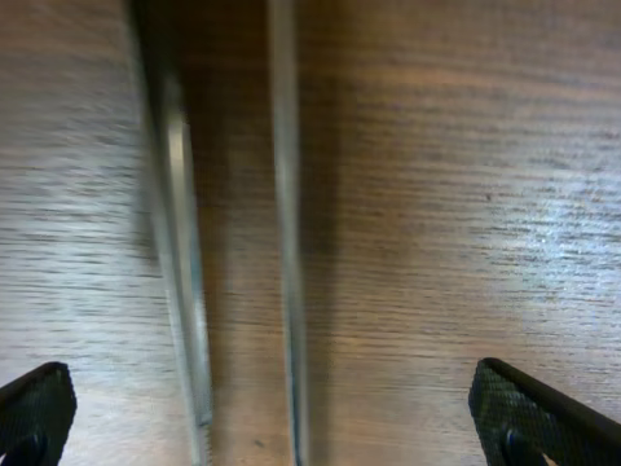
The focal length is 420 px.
Depth to point (64, 36), please. Its depth is about 75 mm.
Depth to point (466, 373), please. Its depth is about 133 mm.
Depth to point (471, 295), please. Its depth is about 115 mm.
Depth to point (444, 55), please. Its depth is about 80 mm.
Depth to point (309, 407), please. Its depth is about 143 mm.
